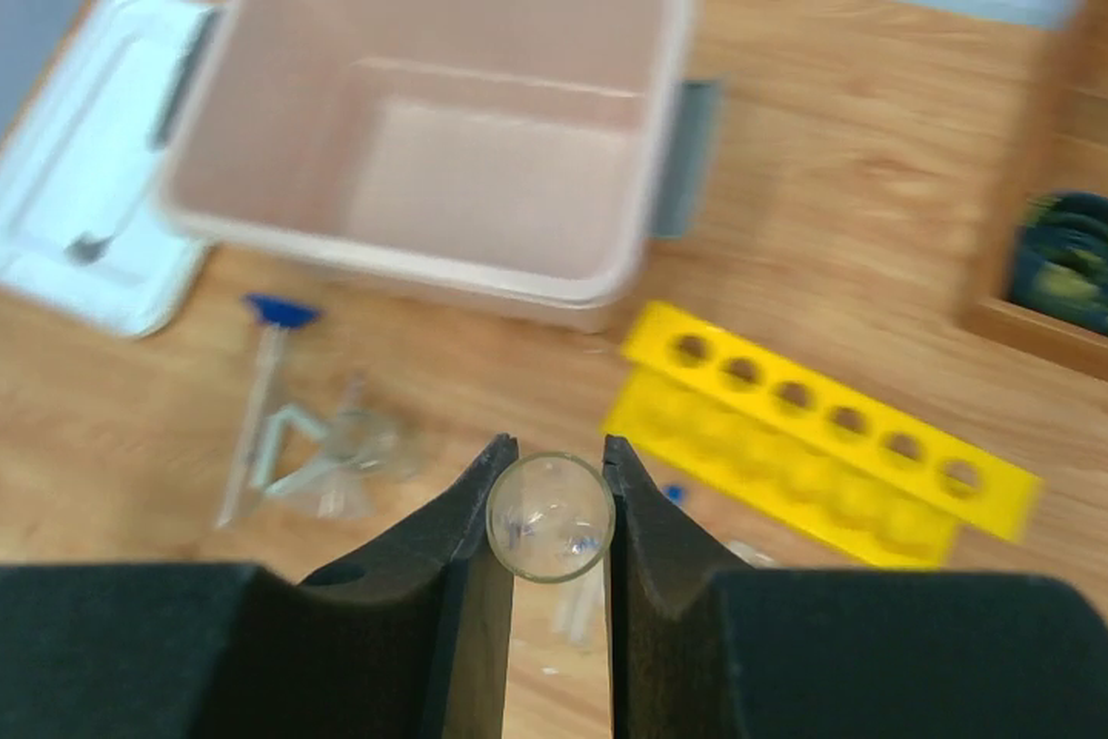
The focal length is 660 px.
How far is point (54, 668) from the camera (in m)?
0.031
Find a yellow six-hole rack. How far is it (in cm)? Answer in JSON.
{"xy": [819, 488], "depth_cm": 42.8}
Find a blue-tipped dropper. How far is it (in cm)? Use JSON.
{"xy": [285, 314], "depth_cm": 47.4}
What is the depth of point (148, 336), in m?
0.523
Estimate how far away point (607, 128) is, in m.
0.513
